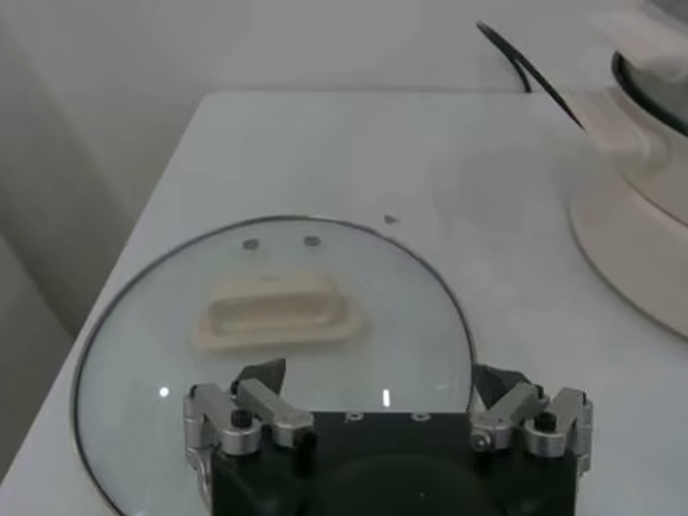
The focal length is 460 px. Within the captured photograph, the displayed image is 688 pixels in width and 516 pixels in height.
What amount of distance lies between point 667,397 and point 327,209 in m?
0.318

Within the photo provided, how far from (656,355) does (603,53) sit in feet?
1.483

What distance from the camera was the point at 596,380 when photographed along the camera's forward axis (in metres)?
0.324

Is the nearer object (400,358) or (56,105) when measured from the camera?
(400,358)

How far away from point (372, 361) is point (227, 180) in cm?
26.7

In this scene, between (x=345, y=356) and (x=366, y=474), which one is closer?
(x=366, y=474)

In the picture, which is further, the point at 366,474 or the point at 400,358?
the point at 400,358

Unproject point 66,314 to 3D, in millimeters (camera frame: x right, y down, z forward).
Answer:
(-564, 115, 945)

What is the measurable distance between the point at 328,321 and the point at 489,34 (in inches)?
16.63

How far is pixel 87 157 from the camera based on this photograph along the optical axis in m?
0.701

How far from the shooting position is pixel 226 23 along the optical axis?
1.896ft

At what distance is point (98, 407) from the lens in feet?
1.010

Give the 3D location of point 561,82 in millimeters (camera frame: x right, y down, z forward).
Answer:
(303, -245, 634)

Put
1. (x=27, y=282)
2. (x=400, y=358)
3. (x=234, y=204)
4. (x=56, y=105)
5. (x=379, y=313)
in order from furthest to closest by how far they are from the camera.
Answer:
1. (x=27, y=282)
2. (x=56, y=105)
3. (x=234, y=204)
4. (x=379, y=313)
5. (x=400, y=358)

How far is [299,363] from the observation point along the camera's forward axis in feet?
1.086

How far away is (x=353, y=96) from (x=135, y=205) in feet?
1.323

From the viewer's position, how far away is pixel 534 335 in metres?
0.352

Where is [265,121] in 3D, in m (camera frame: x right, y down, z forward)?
(-0.098, -0.170, 0.580)

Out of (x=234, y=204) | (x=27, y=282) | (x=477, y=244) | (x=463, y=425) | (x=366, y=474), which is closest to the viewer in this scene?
(x=366, y=474)

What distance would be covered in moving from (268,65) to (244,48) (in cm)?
3.6

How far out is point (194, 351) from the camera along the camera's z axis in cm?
33.7

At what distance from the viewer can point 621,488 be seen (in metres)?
0.272

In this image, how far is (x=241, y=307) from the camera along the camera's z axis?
31.2 centimetres
